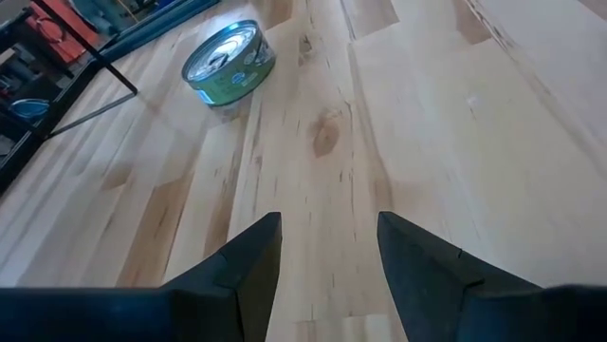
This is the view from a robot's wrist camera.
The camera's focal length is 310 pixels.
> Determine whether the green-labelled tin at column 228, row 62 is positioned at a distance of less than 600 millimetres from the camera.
Yes
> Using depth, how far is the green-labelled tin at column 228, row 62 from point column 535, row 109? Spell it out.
Two hundred sixteen millimetres
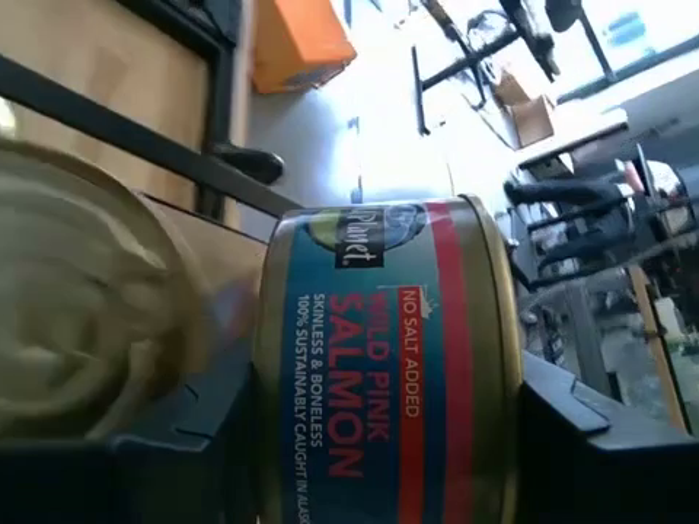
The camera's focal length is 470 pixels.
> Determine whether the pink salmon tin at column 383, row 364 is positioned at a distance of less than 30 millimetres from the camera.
No
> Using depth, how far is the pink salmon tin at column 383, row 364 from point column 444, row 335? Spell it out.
Eleven millimetres
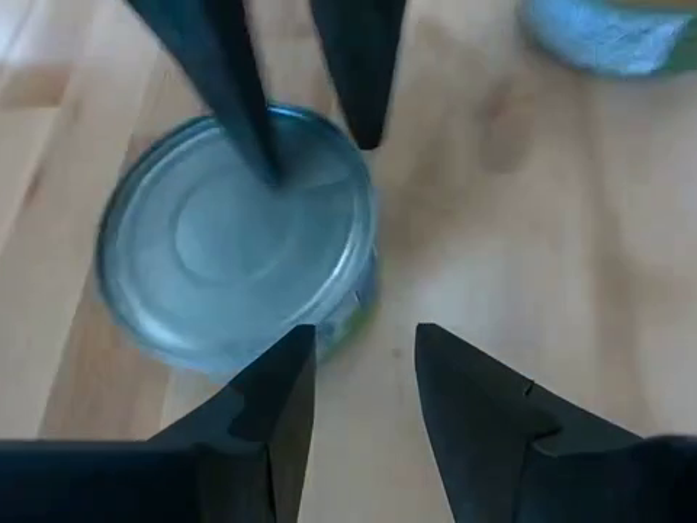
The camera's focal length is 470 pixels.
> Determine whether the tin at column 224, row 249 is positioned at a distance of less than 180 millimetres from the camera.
Yes
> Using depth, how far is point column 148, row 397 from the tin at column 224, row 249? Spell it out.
Fifty-nine millimetres
